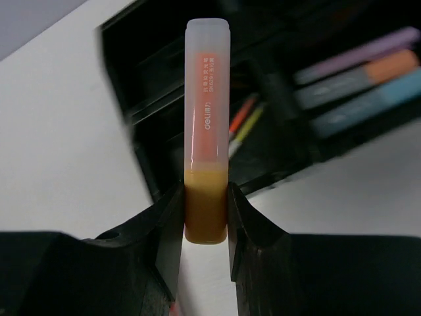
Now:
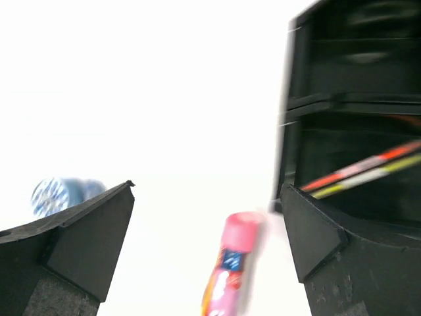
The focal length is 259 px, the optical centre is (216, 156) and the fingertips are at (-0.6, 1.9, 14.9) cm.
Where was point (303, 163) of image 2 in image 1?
[175, 170]
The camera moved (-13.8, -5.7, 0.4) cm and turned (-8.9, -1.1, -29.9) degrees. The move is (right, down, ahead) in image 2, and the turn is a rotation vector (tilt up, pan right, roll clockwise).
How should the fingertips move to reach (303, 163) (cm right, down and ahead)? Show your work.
In image 1: (175, 170)
Lens distortion: small
Without the rotation = (175, 170) rotated by (8.9, 1.1, 29.9) degrees = (188, 110)
Parallax in x = 188 - 303 = -115 px
Pixels from centre = 188 - 216 = -28 px
Depth = (focal length · move right - pixels from centre · move ahead) / parallax = (259 · (-13.8) - (-28) · 0.4) / (-115) = (-3574.2 - (-11.2)) / (-115) = -3563 / (-115) = 31.0 cm
Right of the camera = (x - centre x) · depth / focal length = (303 - 216) · 31.0 / 259 = 10.4 cm
Down from the camera = (y - centre y) · depth / focal length = (163 - 156) · 31.0 / 259 = 0.8 cm
Offset = (right, down, depth) - fingertips = (10.4, 0.8, 31.0) - (-0.6, 1.9, 14.9) = (11.0, -1.1, 16.1) cm
Would the fingertips close on that exact spot? no
